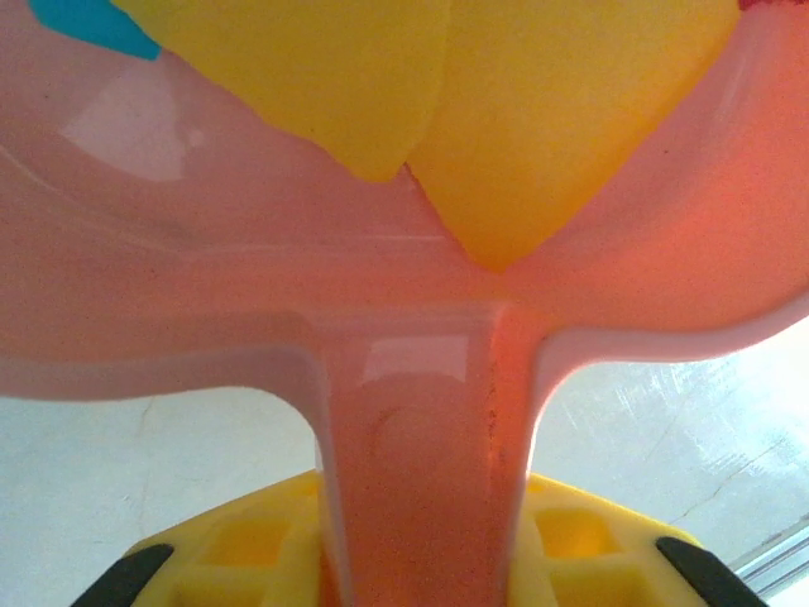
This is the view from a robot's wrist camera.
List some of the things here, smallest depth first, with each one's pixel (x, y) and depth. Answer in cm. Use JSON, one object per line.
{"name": "yellow paper piece", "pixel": [358, 80], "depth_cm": 7.2}
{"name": "yellow paper piece", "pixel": [541, 103], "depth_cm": 7.6}

